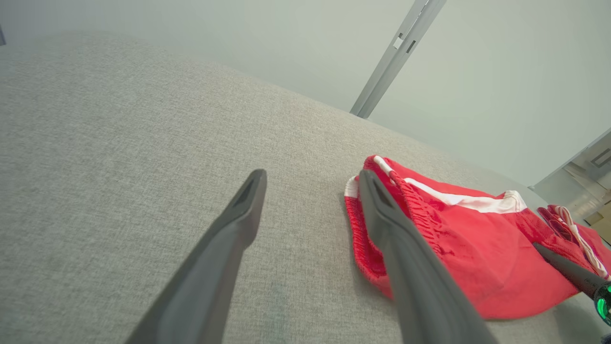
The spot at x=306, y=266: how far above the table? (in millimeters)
Its height is 0mm.

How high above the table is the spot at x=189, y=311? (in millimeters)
It's 91mm up.

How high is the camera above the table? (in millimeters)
The camera is at 159mm.

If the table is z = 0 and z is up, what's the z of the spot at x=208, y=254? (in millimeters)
It's 90mm up.

